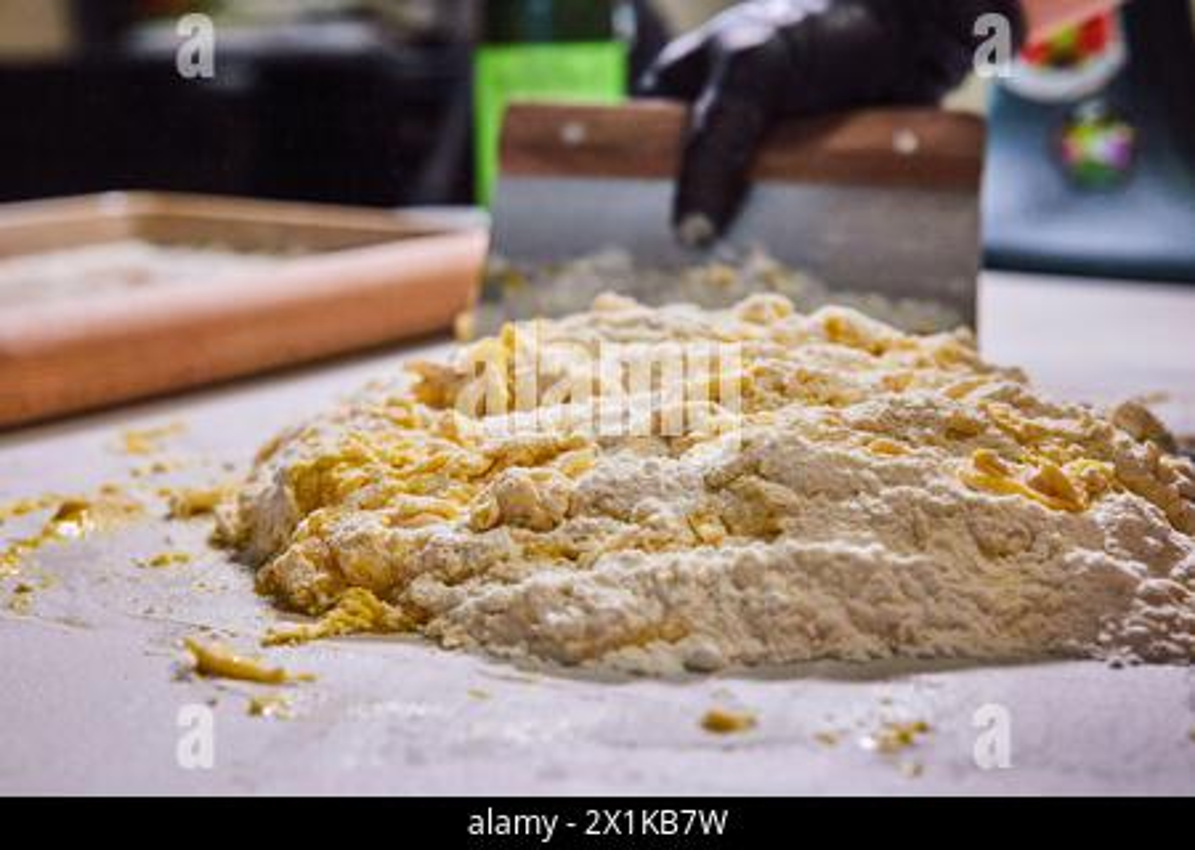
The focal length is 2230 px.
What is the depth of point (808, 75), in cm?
70.3
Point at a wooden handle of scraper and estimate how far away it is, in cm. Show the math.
Location: (779, 160)
Edge pixels: (503, 139), (981, 150)
Size in the image = √((981 - 503)² + (150 - 139)²) = 478 px
Physical size ≈ 15.0 cm
Distance = focal length · physical size / size in the image = 2230 · 15.0 / 478 = 70.0 cm
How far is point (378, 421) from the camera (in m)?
0.561
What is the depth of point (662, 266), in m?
0.687
